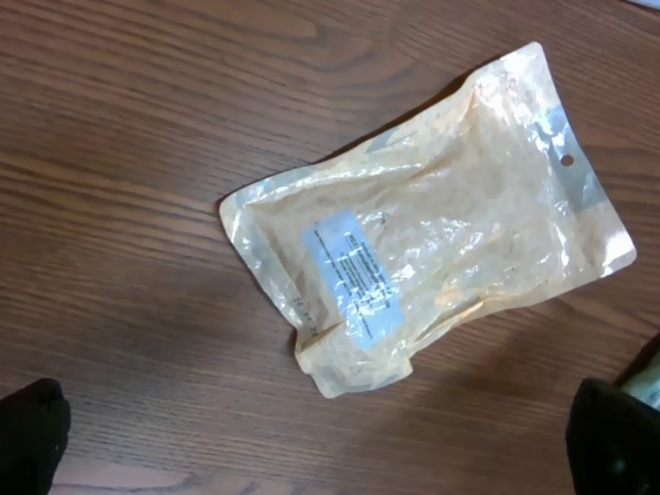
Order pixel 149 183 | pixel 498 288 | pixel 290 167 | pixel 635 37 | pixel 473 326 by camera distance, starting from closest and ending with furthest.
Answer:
pixel 149 183 < pixel 290 167 < pixel 498 288 < pixel 473 326 < pixel 635 37

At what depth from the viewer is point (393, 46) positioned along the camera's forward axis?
28.8 centimetres

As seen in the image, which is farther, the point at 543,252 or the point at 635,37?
the point at 635,37

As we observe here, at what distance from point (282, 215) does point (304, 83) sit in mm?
83

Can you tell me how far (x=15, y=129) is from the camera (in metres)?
0.225

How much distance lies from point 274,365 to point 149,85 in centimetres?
18.1

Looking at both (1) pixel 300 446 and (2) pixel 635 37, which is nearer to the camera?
(1) pixel 300 446

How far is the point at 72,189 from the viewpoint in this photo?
23.5 centimetres

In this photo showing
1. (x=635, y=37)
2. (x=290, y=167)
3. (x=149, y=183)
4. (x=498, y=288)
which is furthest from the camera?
(x=635, y=37)

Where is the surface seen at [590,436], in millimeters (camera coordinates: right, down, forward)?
(49, 36, 88)

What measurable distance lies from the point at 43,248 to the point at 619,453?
10.21 inches

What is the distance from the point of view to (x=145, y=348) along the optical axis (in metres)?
0.251

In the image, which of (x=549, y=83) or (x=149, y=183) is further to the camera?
(x=549, y=83)

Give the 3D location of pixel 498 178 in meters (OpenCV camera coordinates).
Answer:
(0.103, -0.043, 0.285)

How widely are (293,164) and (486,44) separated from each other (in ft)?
0.515

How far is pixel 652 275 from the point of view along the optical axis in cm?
36.4

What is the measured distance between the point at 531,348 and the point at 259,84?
262 millimetres

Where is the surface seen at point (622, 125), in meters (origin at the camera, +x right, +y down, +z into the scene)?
(0.214, -0.090, 0.347)

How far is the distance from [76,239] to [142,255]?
36 mm

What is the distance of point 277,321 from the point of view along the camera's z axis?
27.5 cm

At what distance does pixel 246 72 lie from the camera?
0.856ft

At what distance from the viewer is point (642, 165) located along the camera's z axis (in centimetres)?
35.5

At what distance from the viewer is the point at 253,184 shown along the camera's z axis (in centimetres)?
26.1
